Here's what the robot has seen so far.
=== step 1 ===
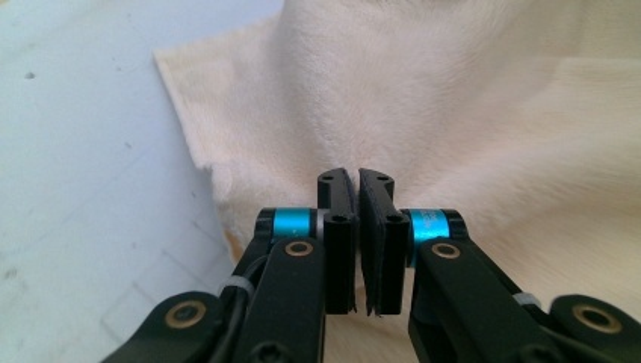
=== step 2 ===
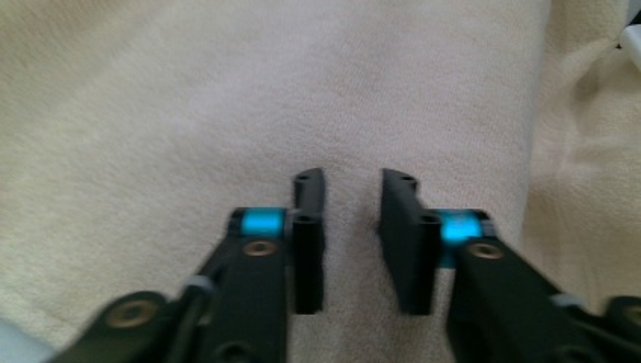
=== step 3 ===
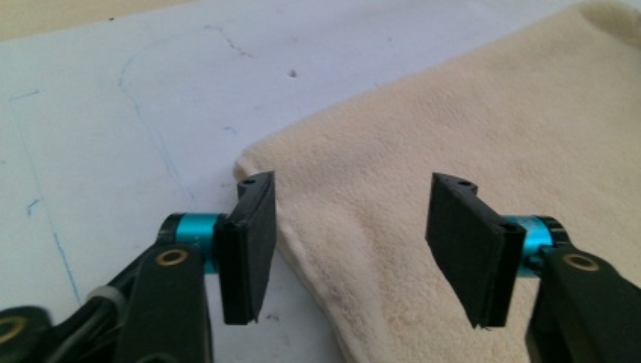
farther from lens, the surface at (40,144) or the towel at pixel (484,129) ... the towel at pixel (484,129)
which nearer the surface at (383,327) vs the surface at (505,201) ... the surface at (383,327)
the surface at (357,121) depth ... 18.7 centimeters
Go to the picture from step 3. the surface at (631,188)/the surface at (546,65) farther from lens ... the surface at (546,65)
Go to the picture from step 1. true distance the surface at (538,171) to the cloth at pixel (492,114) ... 4.5 centimeters
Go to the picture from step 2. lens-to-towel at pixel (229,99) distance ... 16.2 centimeters
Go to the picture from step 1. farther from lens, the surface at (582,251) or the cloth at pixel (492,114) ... the cloth at pixel (492,114)
